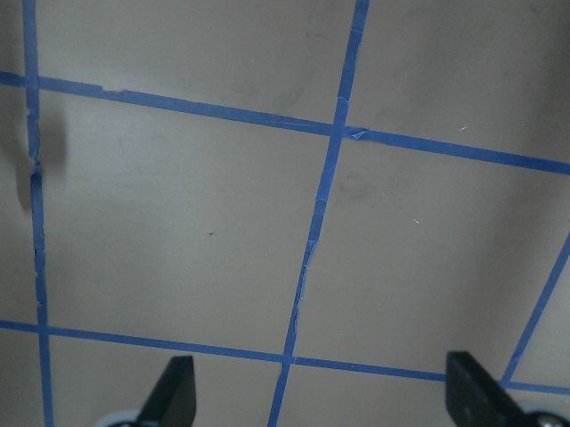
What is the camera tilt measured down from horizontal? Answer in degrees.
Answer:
69 deg
